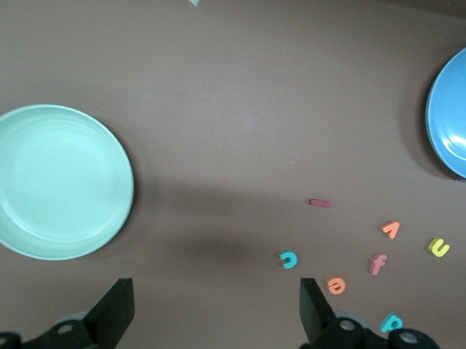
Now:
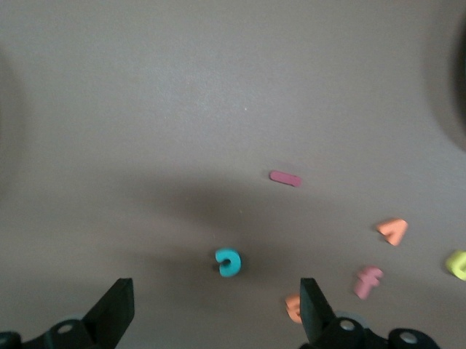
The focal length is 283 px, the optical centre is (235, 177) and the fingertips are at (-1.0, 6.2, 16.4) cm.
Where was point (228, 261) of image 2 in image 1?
[288, 258]
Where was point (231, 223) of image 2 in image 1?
[288, 234]
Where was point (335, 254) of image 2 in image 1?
[355, 248]
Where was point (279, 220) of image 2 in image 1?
[318, 229]
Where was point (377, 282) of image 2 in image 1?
[384, 263]
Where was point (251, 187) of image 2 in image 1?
[299, 211]
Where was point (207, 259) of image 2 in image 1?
[275, 258]
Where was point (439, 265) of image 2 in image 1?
[423, 249]
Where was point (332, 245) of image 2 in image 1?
[352, 242]
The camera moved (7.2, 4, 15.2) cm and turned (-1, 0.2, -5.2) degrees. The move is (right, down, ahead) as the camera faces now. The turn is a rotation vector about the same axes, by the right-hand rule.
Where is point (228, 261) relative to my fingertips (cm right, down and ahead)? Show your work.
Match in image 1: (288, 258)
Lens distortion: small
Corrected for the turn = (288, 258) rotated by (1, -0.2, 5.2) degrees = (279, 257)
Parallax in x = 279 - 228 = 51 px
Pixels from centre = 279 - 235 = 44 px
Depth = (focal length · move right - pixels from centre · move ahead) / parallax = (283 · 7.2 - 44 · 15.2) / 51 = (2037.6 - 668.8) / 51 = 1368.8 / 51 = 26.8 cm
Right of the camera = (x - centre x) · depth / focal length = (228 - 235) · 26.8 / 283 = -0.7 cm
Down from the camera = (y - centre y) · depth / focal length = (261 - 177) · 26.8 / 283 = 8.0 cm
Offset = (right, down, depth) - fingertips = (-0.7, 8.0, 26.8) - (-1.0, 6.2, 16.4) = (0.3, 1.8, 10.4) cm
If I closed now, would that point be between the fingertips? no
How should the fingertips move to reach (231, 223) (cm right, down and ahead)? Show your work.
Match in image 1: (288, 234)
Lens distortion: small
Corrected for the turn = (288, 234) rotated by (1, -0.2, 5.2) degrees = (282, 233)
Parallax in x = 282 - 231 = 51 px
Pixels from centre = 282 - 235 = 47 px
Depth = (focal length · move right - pixels from centre · move ahead) / parallax = (283 · 7.2 - 47 · 15.2) / 51 = (2037.6 - 714.4) / 51 = 1323.2 / 51 = 25.9 cm
Right of the camera = (x - centre x) · depth / focal length = (231 - 235) · 25.9 / 283 = -0.4 cm
Down from the camera = (y - centre y) · depth / focal length = (223 - 177) · 25.9 / 283 = 4.2 cm
Offset = (right, down, depth) - fingertips = (-0.4, 4.2, 25.9) - (-1.0, 6.2, 16.4) = (0.6, -2.0, 9.5) cm
If I closed now, would that point be between the fingertips? no
